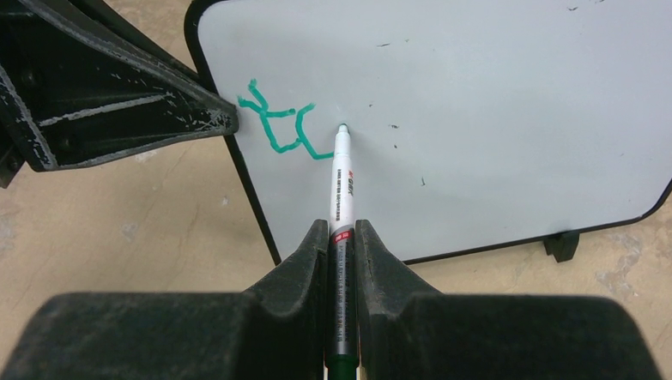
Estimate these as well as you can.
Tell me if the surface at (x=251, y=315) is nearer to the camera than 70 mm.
Yes.
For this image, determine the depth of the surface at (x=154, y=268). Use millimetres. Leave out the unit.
318
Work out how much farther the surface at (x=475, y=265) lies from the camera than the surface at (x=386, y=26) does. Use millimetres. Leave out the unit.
143
